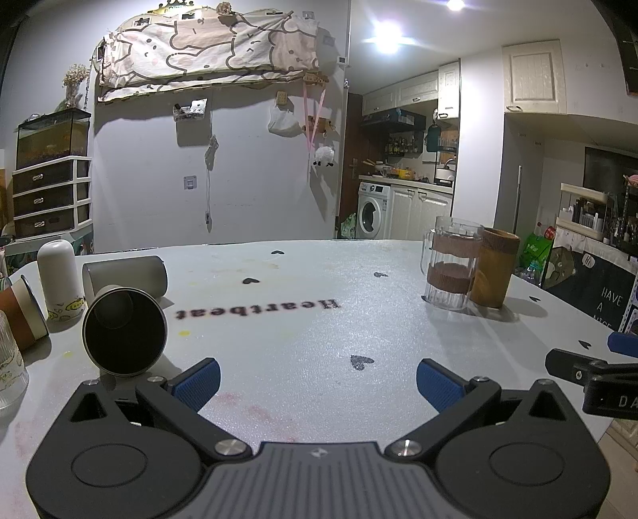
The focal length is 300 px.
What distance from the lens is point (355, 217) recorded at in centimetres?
346.4

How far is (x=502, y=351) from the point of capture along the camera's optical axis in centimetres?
31.1

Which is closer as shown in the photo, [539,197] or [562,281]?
[562,281]

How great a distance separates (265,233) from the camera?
1.29 m

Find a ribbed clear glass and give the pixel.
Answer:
(10, 371)

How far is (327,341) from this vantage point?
323mm

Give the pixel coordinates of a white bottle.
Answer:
(60, 281)

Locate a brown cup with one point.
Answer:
[22,315]

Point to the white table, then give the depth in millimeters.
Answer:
(302, 339), 324 millimeters

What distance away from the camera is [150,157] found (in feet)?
3.29

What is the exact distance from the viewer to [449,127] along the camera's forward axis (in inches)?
82.42

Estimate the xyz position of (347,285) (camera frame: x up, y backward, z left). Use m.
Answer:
(0.009, -0.482, -0.048)

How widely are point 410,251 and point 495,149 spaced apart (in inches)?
55.74

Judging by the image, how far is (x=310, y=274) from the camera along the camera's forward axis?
0.52 metres

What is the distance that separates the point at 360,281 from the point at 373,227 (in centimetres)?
272.7

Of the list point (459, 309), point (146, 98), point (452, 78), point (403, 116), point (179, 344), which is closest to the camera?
point (179, 344)

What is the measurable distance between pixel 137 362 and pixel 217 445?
23.2 cm

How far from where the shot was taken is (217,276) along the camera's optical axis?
19.08 inches

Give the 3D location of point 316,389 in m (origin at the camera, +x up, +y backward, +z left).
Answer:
(-0.085, -0.251, 0.001)

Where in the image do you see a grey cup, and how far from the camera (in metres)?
(125,275), 0.325 metres

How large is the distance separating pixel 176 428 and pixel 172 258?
1.836ft

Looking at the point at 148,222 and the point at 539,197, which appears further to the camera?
the point at 539,197
